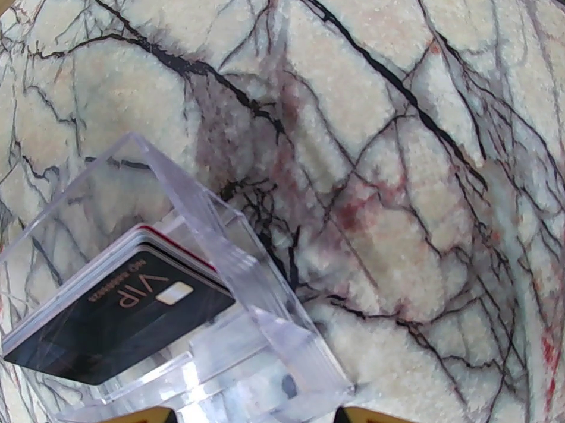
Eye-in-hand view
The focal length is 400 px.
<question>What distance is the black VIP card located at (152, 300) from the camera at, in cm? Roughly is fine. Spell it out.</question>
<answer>thirteen centimetres</answer>
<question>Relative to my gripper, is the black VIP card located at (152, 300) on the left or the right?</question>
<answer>left</answer>
